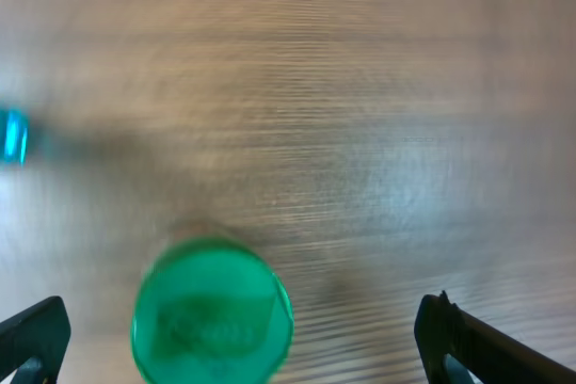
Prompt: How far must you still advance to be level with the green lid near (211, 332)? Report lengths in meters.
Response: ~0.027 meters

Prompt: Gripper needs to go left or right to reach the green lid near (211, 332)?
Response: left

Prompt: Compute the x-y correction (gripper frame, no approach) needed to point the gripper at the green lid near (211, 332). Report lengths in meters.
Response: 0.012 meters to the left, 0.037 meters down

